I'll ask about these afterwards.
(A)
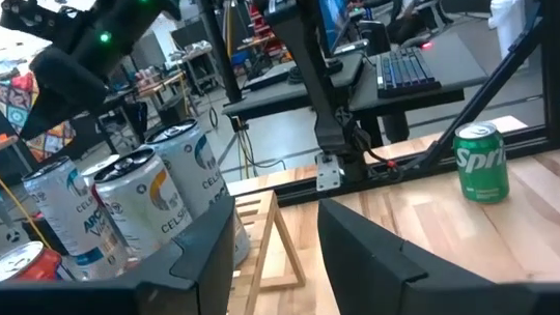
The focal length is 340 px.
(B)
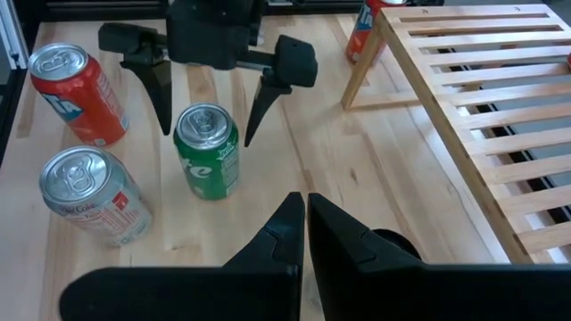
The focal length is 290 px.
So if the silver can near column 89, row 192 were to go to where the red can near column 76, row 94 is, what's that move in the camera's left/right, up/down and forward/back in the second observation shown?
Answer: Left 5.9 cm, up 9.6 cm and forward 6.5 cm
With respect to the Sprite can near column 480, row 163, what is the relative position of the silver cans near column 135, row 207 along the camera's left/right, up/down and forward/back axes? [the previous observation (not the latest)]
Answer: Left 44.6 cm, down 2.7 cm and back 25.2 cm
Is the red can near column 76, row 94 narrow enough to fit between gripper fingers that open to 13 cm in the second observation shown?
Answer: Yes
